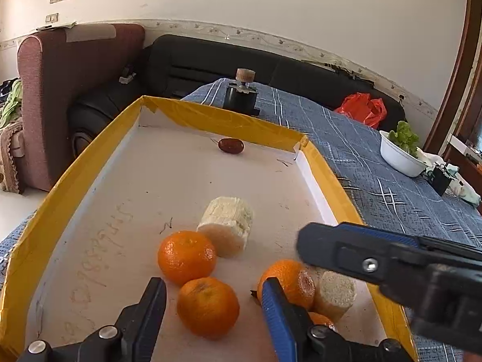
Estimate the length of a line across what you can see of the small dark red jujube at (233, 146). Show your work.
Real span ≈ 3.2 cm
Edges: (218, 146), (244, 146)
Span in the image = 244 - 218 = 26 px
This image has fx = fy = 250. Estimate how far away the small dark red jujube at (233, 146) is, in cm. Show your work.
Depth = focal length * real span / span in the image = 250 * 3.2 / 26 = 30.8 cm
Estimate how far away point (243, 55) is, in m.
1.312
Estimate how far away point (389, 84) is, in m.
1.299
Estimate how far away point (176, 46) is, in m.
1.323
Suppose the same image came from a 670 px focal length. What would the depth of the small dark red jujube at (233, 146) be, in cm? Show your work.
Depth = focal length * real span / span in the image = 670 * 3.2 / 26 = 82.5 cm
